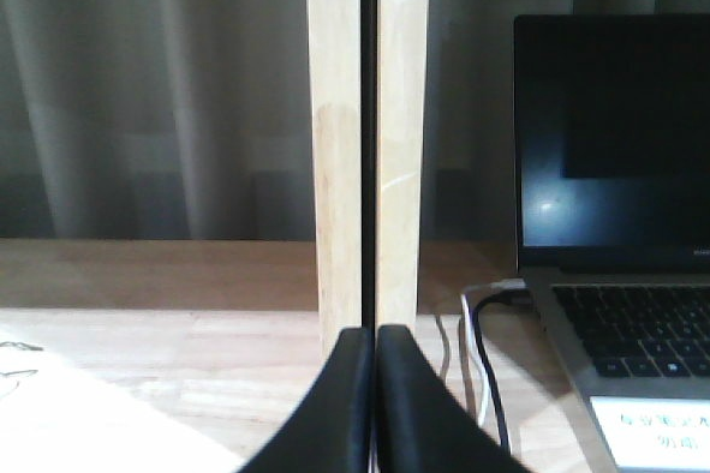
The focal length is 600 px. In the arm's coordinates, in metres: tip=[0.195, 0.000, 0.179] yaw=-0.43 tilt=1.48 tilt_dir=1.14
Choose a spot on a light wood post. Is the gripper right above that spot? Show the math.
Light wood post: pixel (399, 137)
Going straight down, the gripper lands at: (370, 370)
Offset right in the picture: about 0.011 m
Offset up in the picture: about 0.086 m
Picture right, in the arm's axes = (cos(yaw), sin(yaw)) = (cos(-0.43), sin(-0.43)) = (0.909, -0.417)
Picture up, in the arm's axes = (-sin(yaw), cos(yaw)) = (0.417, 0.909)
Move = offset right * picture right + offset up * picture up = 0.011 * (0.909, -0.417) + 0.086 * (0.417, 0.909) = (0.046, 0.074) m
New position = tip + move = (0.195, 0.000) + (0.046, 0.074) = (0.241, 0.074) m
Distance to move = sqrt(0.046^2 + 0.074^2) = 0.087 m
Lined up (within 0.02 m)? 0.087 >= 0.02, so no
